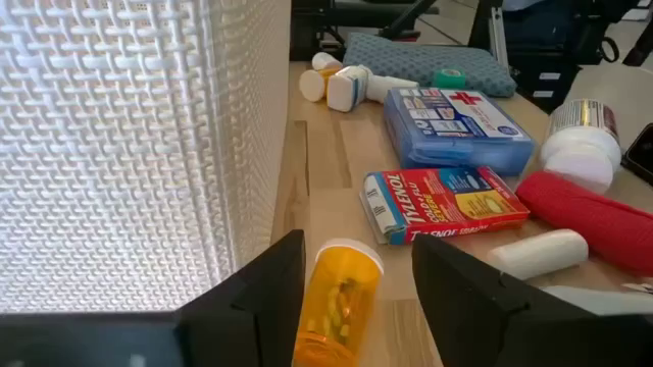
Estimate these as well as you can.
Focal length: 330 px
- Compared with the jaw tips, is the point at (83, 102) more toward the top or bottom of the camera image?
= top
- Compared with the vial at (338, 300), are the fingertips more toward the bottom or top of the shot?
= top
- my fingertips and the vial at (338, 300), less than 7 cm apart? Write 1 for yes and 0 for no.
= 0
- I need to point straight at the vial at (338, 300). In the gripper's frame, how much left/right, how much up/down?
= 0.5 cm to the left and 8.9 cm down
